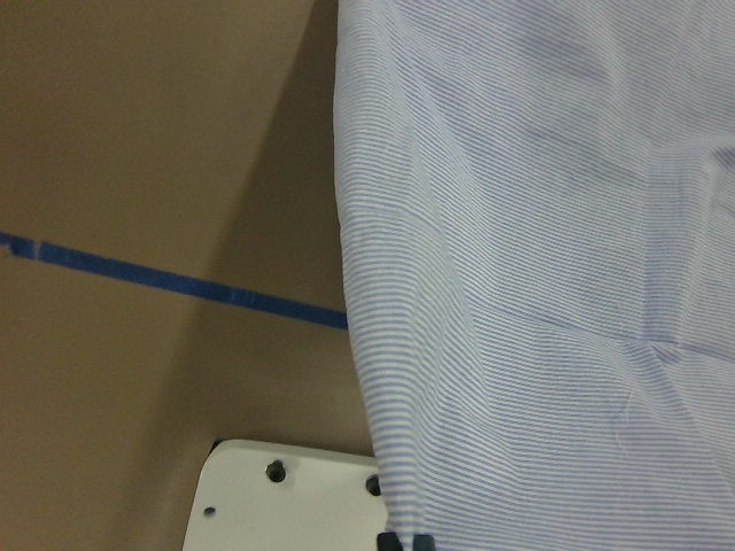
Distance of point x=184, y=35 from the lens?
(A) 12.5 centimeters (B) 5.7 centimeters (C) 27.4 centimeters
(C)
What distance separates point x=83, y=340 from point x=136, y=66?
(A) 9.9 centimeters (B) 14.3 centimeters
(B)
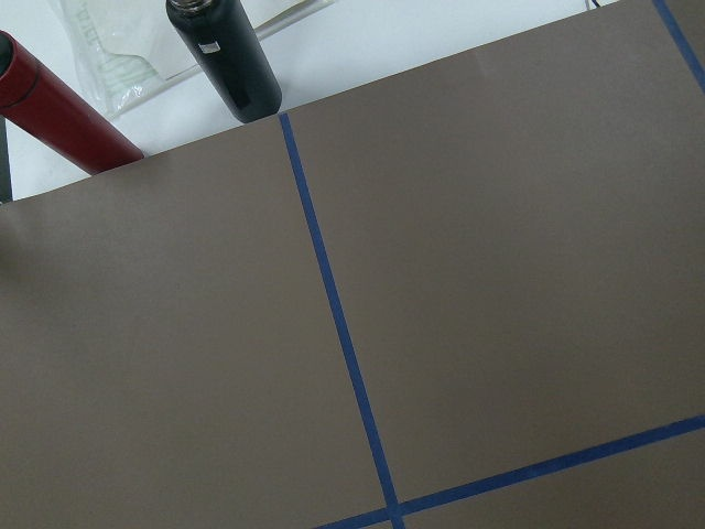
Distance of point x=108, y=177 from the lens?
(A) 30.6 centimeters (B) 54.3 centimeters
(B)
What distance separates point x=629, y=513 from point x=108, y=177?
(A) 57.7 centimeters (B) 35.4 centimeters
(A)
